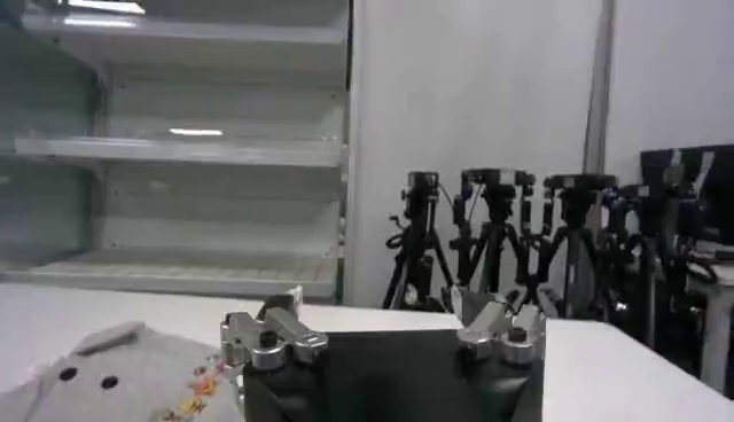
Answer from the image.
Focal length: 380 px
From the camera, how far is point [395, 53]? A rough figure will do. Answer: Roughly 62 inches
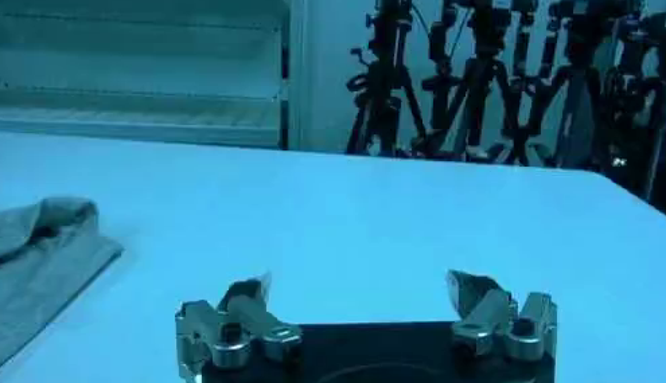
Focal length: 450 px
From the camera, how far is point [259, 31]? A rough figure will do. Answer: Roughly 49 inches
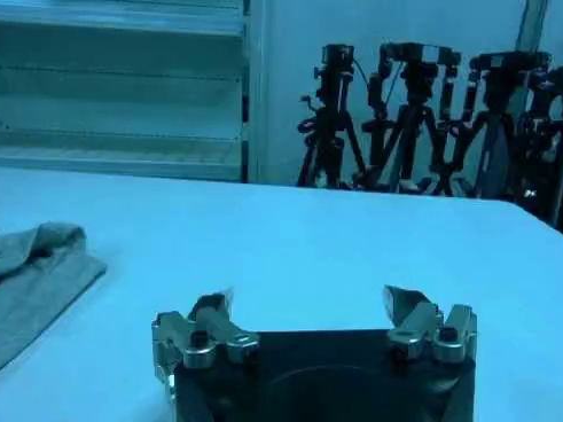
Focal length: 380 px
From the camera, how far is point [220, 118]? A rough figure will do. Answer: Roughly 52 inches
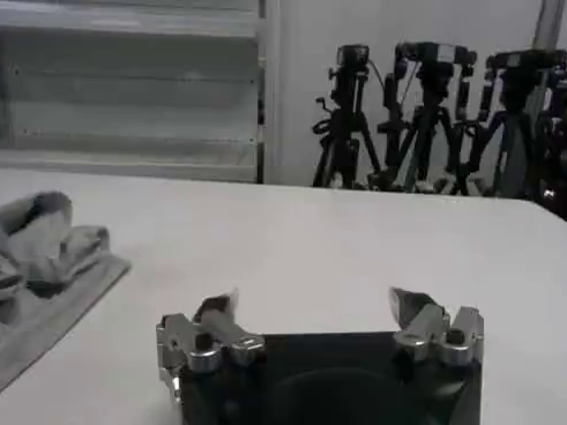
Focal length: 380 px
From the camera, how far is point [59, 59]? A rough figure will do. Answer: Roughly 52 inches
